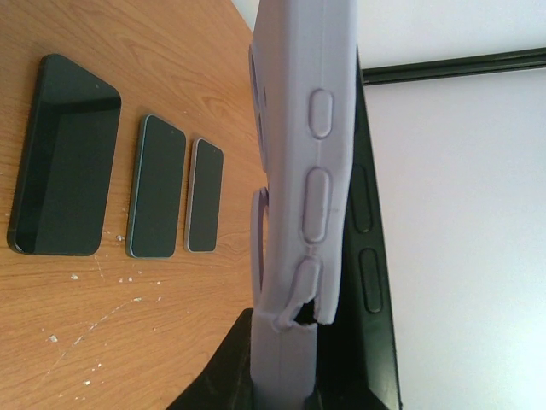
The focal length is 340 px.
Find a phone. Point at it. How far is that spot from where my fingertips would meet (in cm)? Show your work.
Where the fingertips would meet: at (275, 328), depth ≈ 9.5 cm
Phone: at (152, 225), depth ≈ 34.6 cm
Ahead = object depth - fingertip depth = 34.6 - 9.5 = 25.1 cm
Right of the fingertips ≈ -12.4 cm
Down from the fingertips ≈ -1.4 cm
Total distance = √(ahead² + right² + down²) = √(25.1² + (-12.4)² + (-1.4)²) = 28.0 cm
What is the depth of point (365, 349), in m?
0.06
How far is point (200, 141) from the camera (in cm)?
43.0
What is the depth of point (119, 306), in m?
0.31
